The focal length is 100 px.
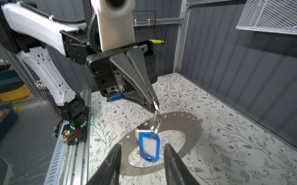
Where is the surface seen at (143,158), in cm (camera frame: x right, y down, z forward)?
(0.1, 6.1, 9.8)

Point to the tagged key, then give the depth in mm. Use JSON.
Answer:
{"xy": [148, 146], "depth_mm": 94}

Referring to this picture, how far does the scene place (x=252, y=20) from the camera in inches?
13.79

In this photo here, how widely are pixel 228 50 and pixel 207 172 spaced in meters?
0.545

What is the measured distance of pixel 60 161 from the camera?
37.9cm

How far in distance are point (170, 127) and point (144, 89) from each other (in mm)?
48

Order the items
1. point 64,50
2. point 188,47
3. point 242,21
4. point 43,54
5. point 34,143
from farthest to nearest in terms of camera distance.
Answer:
point 188,47
point 34,143
point 242,21
point 43,54
point 64,50

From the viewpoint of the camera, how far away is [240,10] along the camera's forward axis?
462 mm

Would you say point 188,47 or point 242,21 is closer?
point 242,21

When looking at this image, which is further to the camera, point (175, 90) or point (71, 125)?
point (175, 90)

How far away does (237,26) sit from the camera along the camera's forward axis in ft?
1.270

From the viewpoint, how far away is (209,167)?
0.345 metres

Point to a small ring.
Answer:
[156,110]

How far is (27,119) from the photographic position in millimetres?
551

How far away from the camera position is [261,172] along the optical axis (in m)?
0.330

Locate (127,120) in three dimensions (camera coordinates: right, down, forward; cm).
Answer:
(-7.7, 14.2, 51.7)

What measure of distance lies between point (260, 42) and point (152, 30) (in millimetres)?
535

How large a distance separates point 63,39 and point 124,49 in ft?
0.635

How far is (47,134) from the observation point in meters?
0.469
